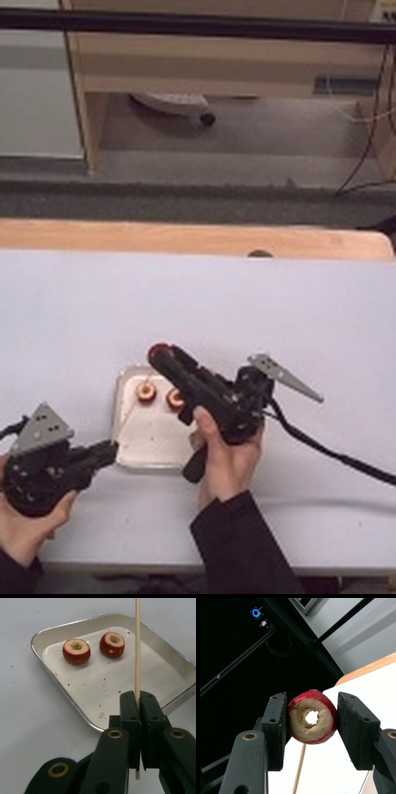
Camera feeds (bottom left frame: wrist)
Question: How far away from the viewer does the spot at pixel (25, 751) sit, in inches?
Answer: It's roughly 5.6 in from the lens.

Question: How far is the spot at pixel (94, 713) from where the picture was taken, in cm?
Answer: The depth is 16.6 cm.

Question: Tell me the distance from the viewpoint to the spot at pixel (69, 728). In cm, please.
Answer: Its depth is about 15.7 cm.

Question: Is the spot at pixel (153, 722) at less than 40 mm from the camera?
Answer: No.

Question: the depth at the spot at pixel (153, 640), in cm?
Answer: 23.2 cm from the camera.

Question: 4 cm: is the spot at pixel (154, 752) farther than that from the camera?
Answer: Yes.

